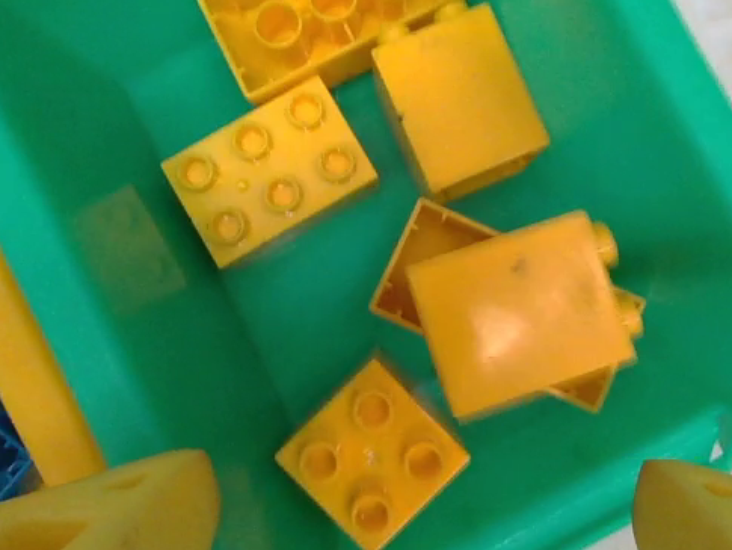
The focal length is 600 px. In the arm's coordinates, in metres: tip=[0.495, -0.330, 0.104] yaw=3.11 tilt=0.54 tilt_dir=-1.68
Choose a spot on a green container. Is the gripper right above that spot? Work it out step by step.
Green container: at (91, 73)
Going straight down, the gripper lands at: (414, 437)
Offset right in the picture ≈ -0.082 m
Offset up in the picture ≈ 0.087 m
Picture right, in the arm's axes = (cos(yaw), sin(yaw)) = (cos(3.11), sin(3.11)) = (-1.000, 0.032)
Picture up, in the arm's axes = (-sin(yaw), cos(yaw)) = (-0.032, -1.000)
Move = offset right · picture right + offset up · picture up = -0.082 · (-1.000, 0.032) + 0.087 · (-0.032, -1.000) = (0.079, -0.090) m
Goal = tip + move = (0.495, -0.330) + (0.079, -0.090) = (0.574, -0.420) m
Distance to move = √(0.079² + (-0.090)²) = 0.120 m
Lined up (within 0.02 m)? 0.120 ≥ 0.02, so no
